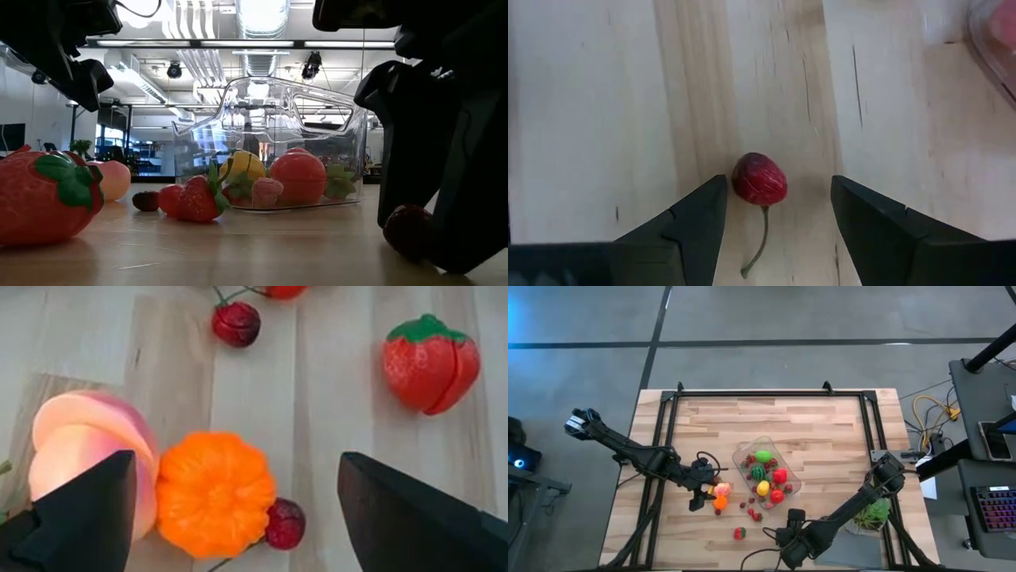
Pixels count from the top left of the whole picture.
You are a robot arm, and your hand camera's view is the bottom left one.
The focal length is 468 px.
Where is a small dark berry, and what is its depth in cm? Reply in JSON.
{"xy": [284, 525], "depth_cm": 20.0}
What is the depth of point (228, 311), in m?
0.228
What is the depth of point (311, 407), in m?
0.240
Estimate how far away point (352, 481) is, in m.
0.099
